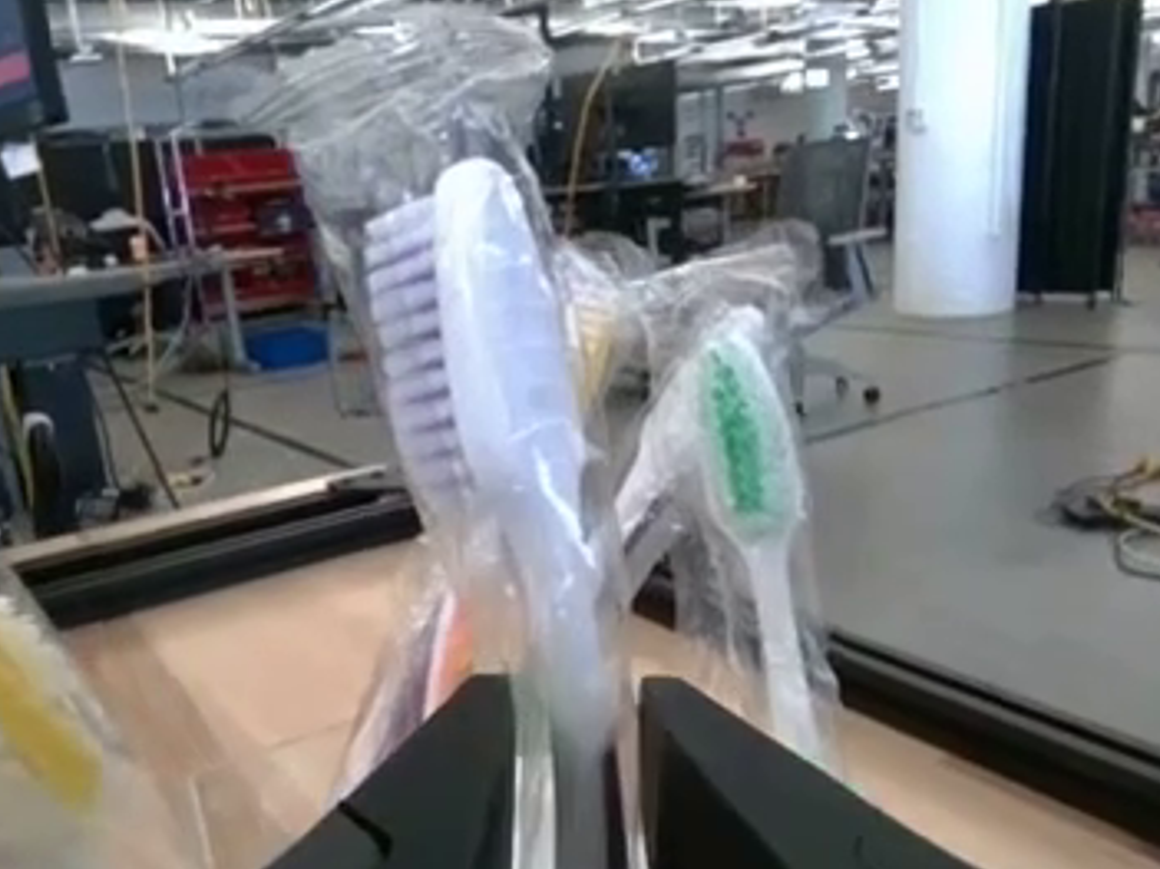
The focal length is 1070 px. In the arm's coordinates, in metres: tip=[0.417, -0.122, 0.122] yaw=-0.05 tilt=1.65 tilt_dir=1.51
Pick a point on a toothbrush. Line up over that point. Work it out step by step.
Toothbrush: at (748, 444)
Spot straight below the gripper: below the image
Error right in the image: about 0.031 m
Error up in the image: about 0.055 m
Image right, in the arm's axes = (cos(yaw), sin(yaw)) = (cos(-0.05), sin(-0.05)) = (0.999, -0.050)
Image up, in the arm's axes = (-sin(yaw), cos(yaw)) = (0.050, 0.999)
Move = error right * image right + error up * image up = 0.031 * (0.999, -0.050) + 0.055 * (0.050, 0.999) = (0.034, 0.053) m
Goal = tip + move = (0.417, -0.122) + (0.034, 0.053) = (0.451, -0.069) m
Distance to move = sqrt(0.034^2 + 0.053^2) = 0.063 m
Lined up before moving (within 0.02 m)? 0.063 >= 0.02, so no
